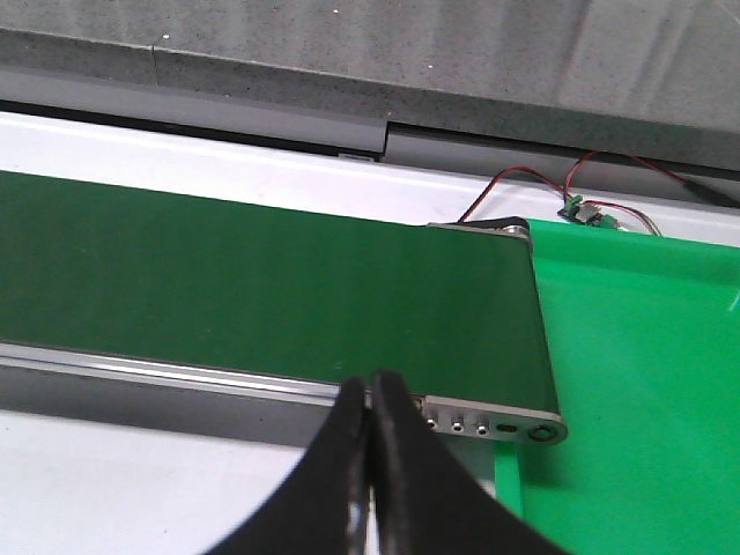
Please tell me the depth of the spot at pixel (305, 407) as seen from the camera. (in mm) Roughly is fine. -> It's about 322 millimetres away.
What distance separates the spot at pixel (382, 327) from the camera in mm? Roughly is fine. -> Approximately 342 millimetres.
What's the depth of the spot at pixel (672, 494) in this frame in mm? Roughly is fine. -> I'd estimate 348 millimetres.
At what distance from the camera does the spot at pixel (631, 215) appear in mm? Roughly is fine. -> Close to 557 millimetres.
distance camera the spot at pixel (95, 409)
(in mm) Roughly is fine. -> I'd estimate 354 millimetres.
What's the depth to the spot at pixel (353, 332) in mm? Roughly is fine. -> That's 338 millimetres.
What's the range from the camera to the spot at pixel (41, 238) in mm? Roughly is fine. -> It's about 369 millimetres away.
Based on this photo, what's the distance between the spot at pixel (672, 494) and the spot at pixel (631, 215) in mm? Roughly is fine. -> Best guess: 289 millimetres.
